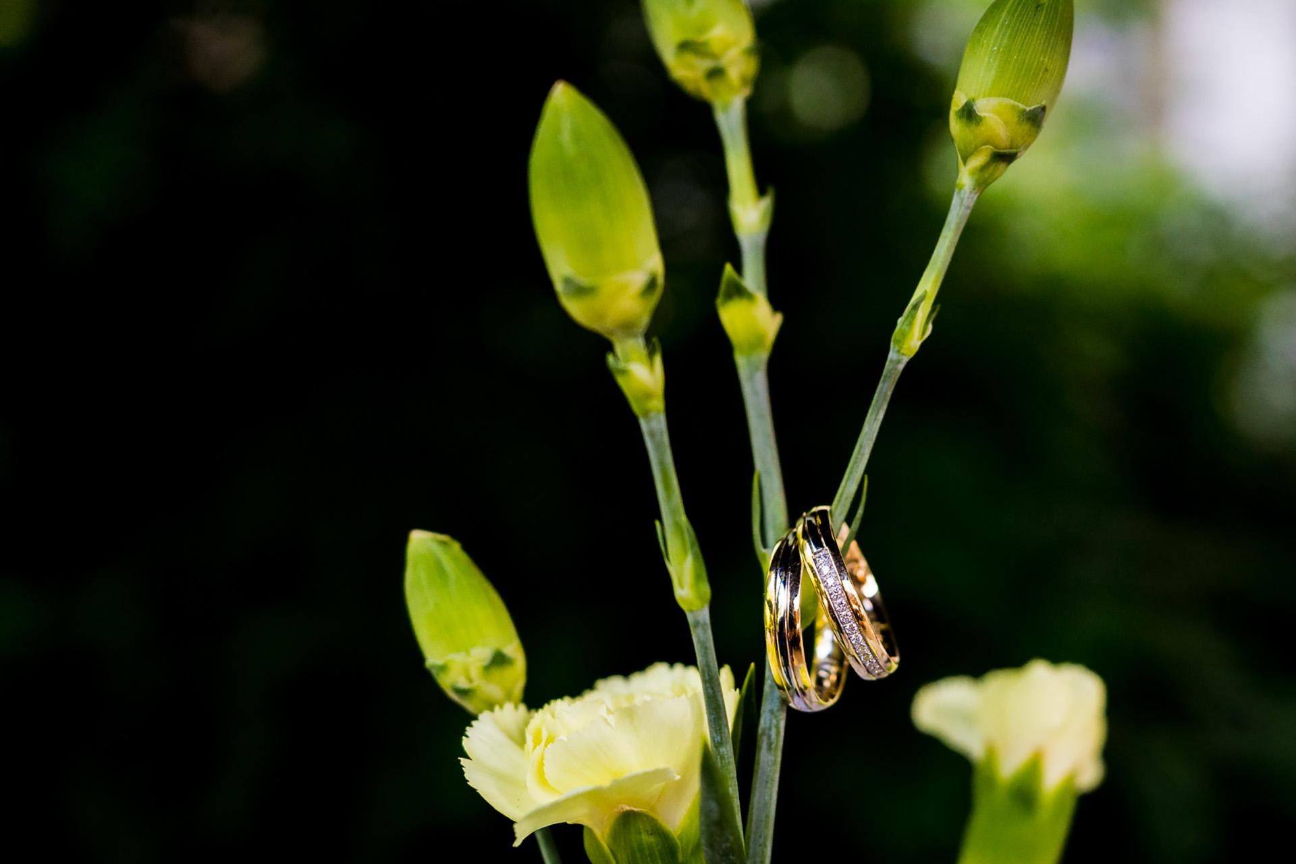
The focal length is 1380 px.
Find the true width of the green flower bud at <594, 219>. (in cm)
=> 1.3
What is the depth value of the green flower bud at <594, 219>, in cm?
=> 14.8
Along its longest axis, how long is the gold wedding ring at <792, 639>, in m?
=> 0.020
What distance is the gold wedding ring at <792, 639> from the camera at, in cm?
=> 16.1
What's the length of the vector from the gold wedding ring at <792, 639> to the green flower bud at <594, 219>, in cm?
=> 5.4
